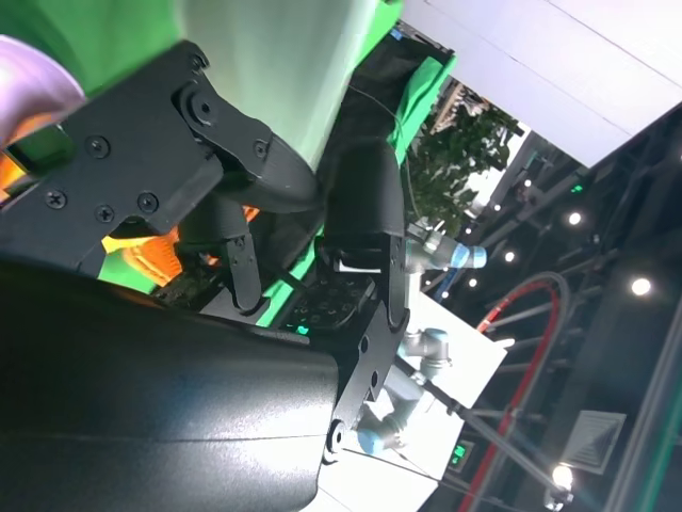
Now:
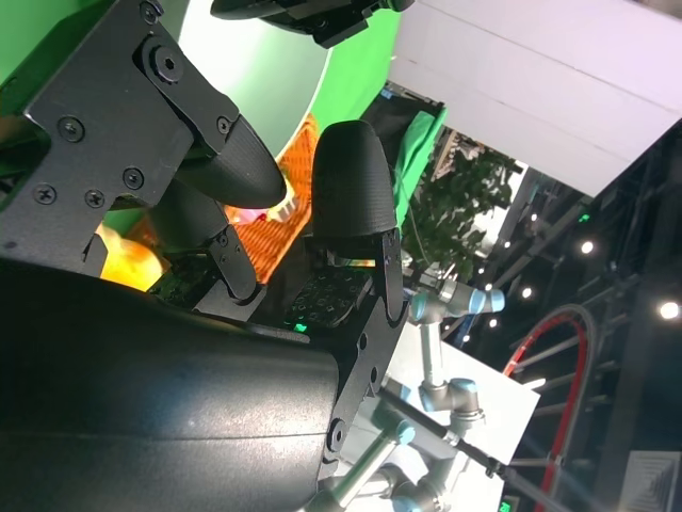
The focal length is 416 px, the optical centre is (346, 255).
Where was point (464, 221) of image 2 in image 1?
[458, 178]
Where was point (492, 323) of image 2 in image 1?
[472, 283]
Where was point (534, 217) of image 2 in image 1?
[528, 182]
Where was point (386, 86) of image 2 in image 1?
[396, 26]
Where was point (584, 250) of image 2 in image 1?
[571, 220]
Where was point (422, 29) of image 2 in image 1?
out of view
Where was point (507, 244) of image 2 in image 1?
[498, 207]
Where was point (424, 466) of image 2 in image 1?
[391, 405]
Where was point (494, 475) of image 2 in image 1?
[454, 414]
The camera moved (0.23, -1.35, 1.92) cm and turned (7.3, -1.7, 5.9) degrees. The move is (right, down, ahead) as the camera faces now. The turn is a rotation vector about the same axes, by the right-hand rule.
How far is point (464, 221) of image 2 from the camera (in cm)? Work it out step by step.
Same point in image 1: (458, 178)
Lens distortion: small
With the camera's turn undone = (458, 178) rotated by (-7.3, 1.7, -5.9) degrees = (464, 220)
Shift in y = 220 - 221 = -1 px, too small to triangulate
Depth ≈ 441.9 cm
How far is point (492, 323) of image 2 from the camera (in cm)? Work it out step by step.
Same point in image 1: (472, 283)
Lens distortion: small
With the camera's turn undone = (472, 283) rotated by (-7.3, 1.7, -5.9) degrees = (493, 323)
Shift in x = 493 - 492 = 1 px, too small to triangulate
Depth ≈ 504.4 cm
